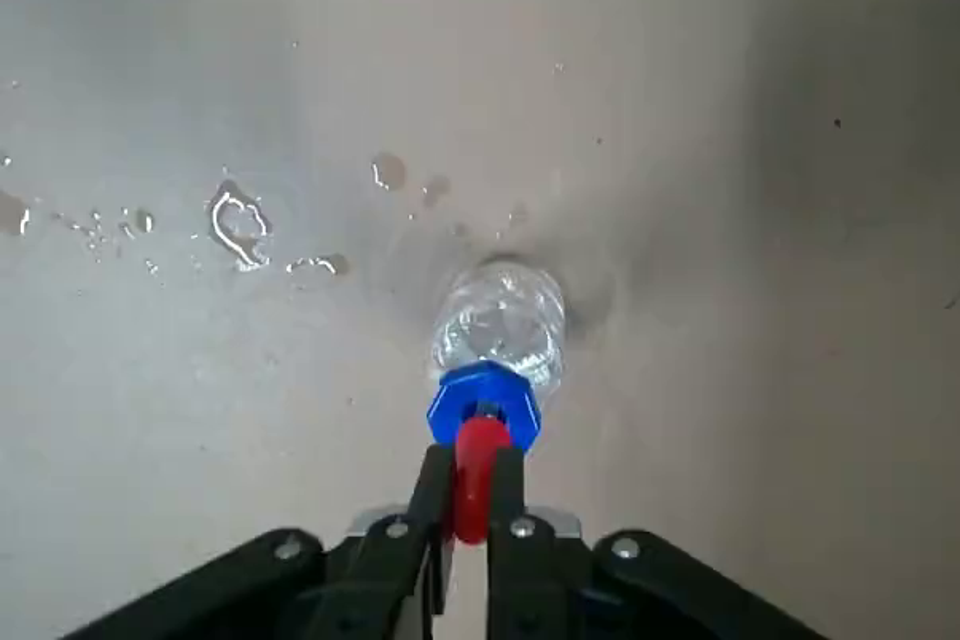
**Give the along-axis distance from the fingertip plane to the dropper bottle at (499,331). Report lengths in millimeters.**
Something like 75 millimeters.

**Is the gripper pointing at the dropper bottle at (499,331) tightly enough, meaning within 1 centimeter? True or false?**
false

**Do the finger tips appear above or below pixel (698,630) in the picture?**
In the picture, the finger tips are above pixel (698,630).

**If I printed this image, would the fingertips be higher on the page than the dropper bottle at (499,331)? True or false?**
False.

